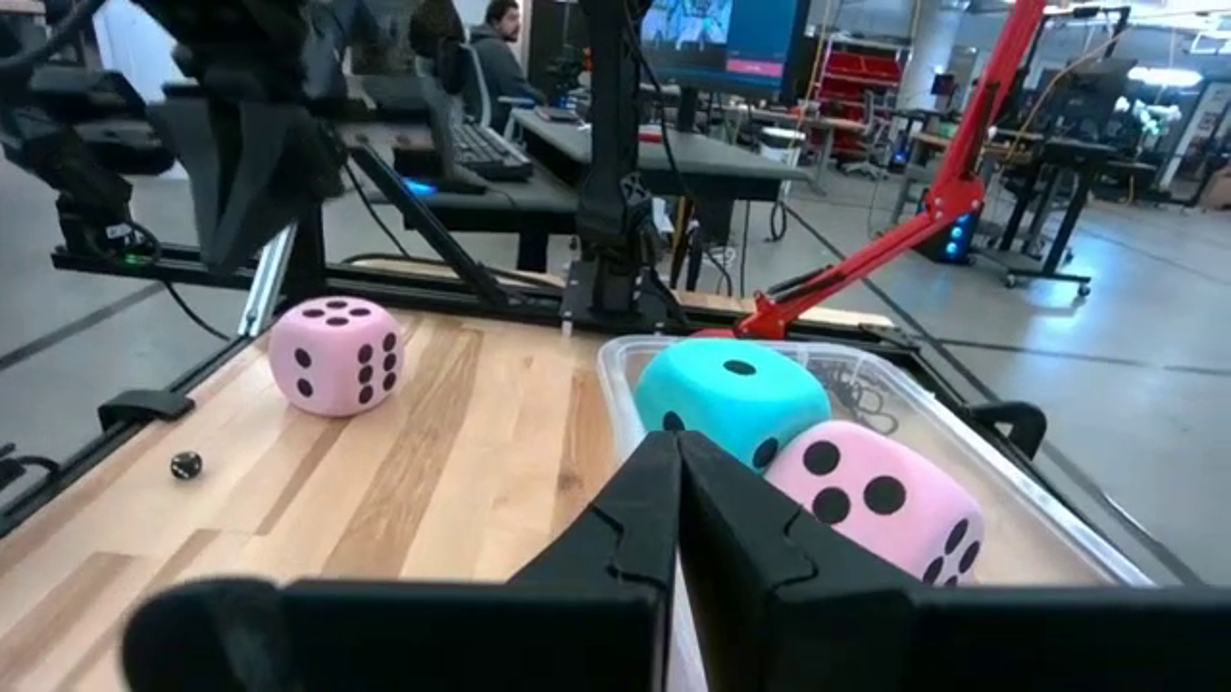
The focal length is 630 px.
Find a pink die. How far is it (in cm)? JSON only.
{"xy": [860, 481], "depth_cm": 27.1}
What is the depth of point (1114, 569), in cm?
24.4
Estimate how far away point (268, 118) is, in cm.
28.6
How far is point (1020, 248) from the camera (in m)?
4.457
